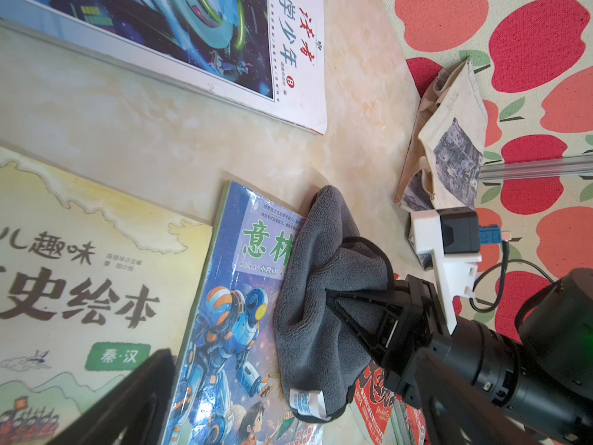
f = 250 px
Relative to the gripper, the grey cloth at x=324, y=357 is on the right.
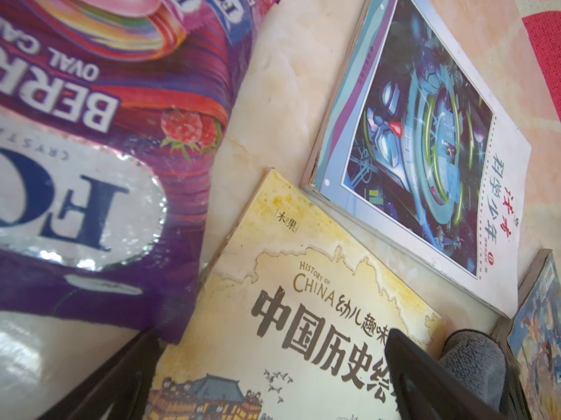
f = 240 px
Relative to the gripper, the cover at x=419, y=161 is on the right.
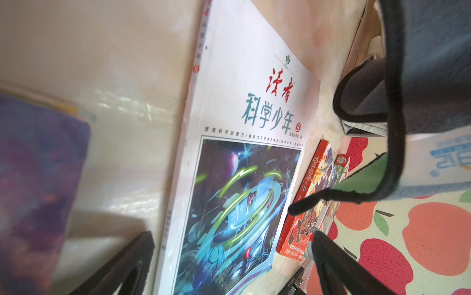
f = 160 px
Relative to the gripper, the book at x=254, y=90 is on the right.
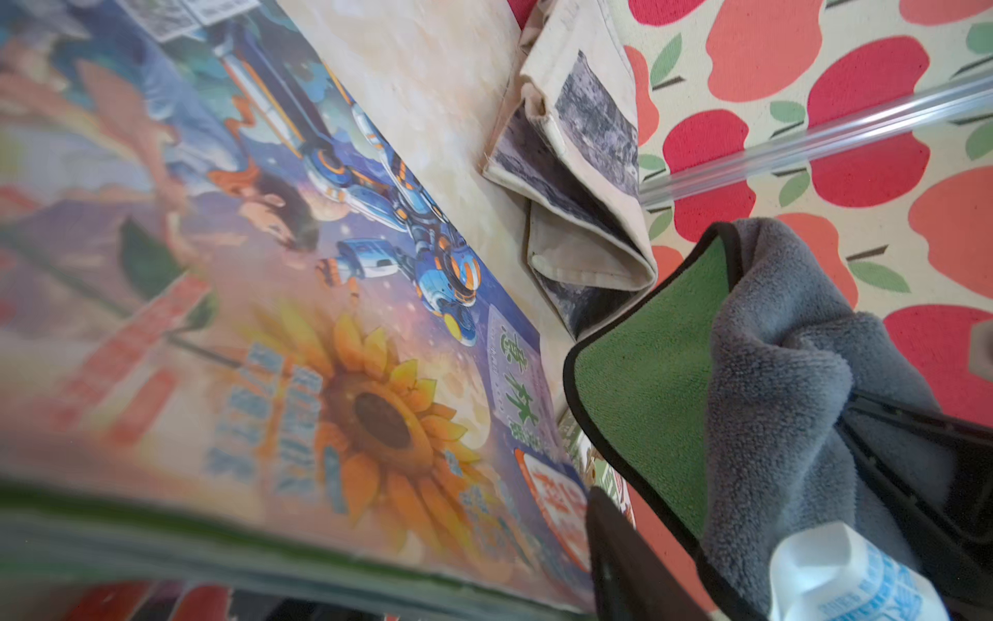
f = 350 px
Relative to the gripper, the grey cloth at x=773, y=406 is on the right.
